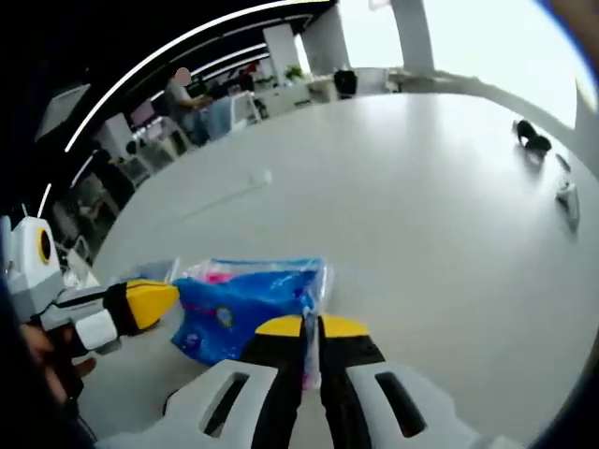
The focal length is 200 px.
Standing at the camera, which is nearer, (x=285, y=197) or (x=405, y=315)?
(x=405, y=315)

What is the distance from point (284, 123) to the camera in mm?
654

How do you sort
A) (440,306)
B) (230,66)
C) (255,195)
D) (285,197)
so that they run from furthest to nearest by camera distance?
1. (230,66)
2. (255,195)
3. (285,197)
4. (440,306)

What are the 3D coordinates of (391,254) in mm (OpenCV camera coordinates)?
(90, 29, 201)

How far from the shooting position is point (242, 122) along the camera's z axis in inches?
75.50

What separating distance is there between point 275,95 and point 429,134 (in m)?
2.744

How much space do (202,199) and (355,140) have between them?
0.369 meters

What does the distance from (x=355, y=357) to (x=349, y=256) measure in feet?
0.491

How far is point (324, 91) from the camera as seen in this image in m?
3.292

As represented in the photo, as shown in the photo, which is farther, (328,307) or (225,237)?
(225,237)

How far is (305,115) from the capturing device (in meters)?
0.676

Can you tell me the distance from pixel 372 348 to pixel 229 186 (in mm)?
404

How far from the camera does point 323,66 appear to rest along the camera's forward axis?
3942 mm

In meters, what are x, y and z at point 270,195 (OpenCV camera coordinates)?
(-0.066, -0.056, 0.331)

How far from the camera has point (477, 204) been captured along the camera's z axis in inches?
8.36

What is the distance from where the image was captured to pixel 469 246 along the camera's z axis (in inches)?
6.95

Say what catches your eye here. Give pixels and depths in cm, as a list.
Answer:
- thin strip [231,195]: 36.5 cm

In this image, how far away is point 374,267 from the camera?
0.195 m
